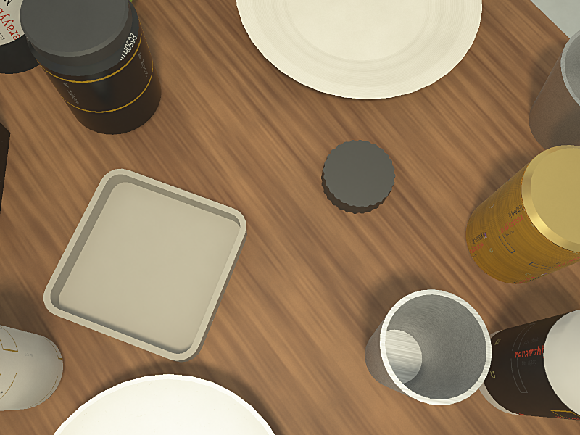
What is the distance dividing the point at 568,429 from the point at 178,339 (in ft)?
0.985

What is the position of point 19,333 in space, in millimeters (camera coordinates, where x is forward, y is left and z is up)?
(356, 175, -75)

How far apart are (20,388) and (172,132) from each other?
23.1 cm

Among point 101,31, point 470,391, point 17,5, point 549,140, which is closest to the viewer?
point 470,391

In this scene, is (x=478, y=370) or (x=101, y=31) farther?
(x=101, y=31)

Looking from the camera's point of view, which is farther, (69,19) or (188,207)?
(188,207)

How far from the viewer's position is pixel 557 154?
0.357 m

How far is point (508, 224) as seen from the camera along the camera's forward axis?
1.226 feet

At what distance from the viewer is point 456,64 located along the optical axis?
1.578ft

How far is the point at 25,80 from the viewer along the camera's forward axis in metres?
0.479

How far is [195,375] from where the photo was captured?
410 mm

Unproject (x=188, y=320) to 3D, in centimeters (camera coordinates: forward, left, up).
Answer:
(41.9, 7.8, -7.9)

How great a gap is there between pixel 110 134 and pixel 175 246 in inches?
4.43

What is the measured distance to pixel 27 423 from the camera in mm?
395

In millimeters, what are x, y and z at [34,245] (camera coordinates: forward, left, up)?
(435, 203, -22)

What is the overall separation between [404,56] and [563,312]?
0.841ft

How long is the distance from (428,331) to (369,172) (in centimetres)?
13.5

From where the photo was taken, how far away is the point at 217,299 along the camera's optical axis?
408mm

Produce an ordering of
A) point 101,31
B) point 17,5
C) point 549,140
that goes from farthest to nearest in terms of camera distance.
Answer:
point 549,140, point 17,5, point 101,31

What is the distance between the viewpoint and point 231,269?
0.422 metres

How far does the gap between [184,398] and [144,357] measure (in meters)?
0.053

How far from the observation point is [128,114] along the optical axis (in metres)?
0.438
